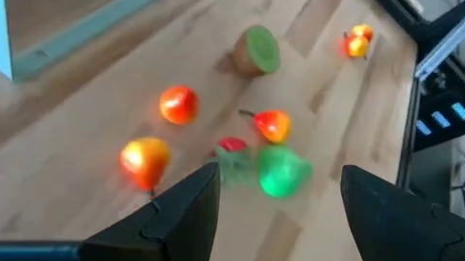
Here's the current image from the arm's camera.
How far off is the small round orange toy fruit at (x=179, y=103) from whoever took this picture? ~9.2 in
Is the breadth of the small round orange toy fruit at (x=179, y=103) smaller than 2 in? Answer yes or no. yes
